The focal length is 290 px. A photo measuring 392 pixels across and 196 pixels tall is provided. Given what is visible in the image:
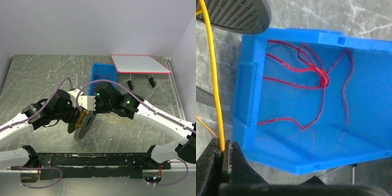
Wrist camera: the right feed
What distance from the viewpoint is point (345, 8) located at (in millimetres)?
462

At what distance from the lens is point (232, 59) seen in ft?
1.164

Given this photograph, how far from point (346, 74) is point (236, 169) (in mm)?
416

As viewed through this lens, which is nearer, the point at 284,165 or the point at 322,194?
the point at 322,194

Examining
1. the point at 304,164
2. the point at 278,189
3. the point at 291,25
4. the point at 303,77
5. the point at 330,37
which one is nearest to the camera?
the point at 278,189

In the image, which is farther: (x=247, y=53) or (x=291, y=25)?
(x=291, y=25)

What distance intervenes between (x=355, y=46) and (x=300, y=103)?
0.487 feet

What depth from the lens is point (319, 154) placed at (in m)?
0.357

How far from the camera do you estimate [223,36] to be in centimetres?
33.9

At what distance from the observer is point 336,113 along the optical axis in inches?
19.75

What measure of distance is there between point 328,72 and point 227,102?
0.172 metres

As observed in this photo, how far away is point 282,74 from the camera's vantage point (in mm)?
408

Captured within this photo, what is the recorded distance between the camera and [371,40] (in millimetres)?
338

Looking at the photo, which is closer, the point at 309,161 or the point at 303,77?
the point at 309,161

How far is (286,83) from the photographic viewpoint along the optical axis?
16.18 inches

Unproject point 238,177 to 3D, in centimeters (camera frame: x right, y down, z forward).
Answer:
(-1.7, 2.5, 8.8)

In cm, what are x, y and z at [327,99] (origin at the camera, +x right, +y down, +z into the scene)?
(5.2, 0.3, 48.1)

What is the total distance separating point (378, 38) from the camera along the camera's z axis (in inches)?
20.89

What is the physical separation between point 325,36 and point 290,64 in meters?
0.127

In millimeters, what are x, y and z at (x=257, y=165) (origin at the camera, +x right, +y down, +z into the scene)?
(-55, 101, 425)

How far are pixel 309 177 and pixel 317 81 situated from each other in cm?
17.2

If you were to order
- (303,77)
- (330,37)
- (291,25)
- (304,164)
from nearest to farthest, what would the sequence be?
(330,37), (304,164), (291,25), (303,77)

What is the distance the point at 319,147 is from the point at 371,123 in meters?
0.122
